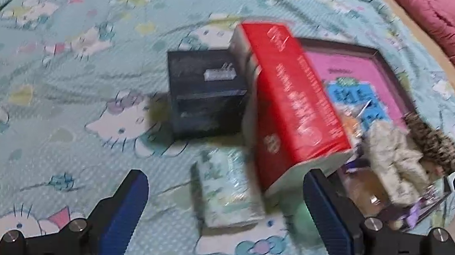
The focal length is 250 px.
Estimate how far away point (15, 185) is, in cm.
19.1
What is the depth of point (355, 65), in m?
0.416
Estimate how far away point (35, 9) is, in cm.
34.6
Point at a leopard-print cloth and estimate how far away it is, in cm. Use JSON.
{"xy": [435, 146], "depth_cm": 23.0}
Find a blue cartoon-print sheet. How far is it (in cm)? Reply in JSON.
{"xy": [38, 83], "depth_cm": 26.9}
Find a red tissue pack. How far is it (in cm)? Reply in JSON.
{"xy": [293, 127], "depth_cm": 21.0}
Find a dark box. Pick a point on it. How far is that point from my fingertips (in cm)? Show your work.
Where the fingertips would meet: at (227, 171), depth ≈ 13.1 cm
Dark box: at (208, 88), depth ≈ 24.7 cm
Forward = object depth - fingertip depth = 24.7 - 13.1 = 11.6 cm
Right of the fingertips ≈ -1.9 cm
Down from the fingertips ≈ -5.2 cm
Distance = √(forward² + right² + down²) = √(11.6² + (-1.9)² + (-5.2)²) = 12.9 cm
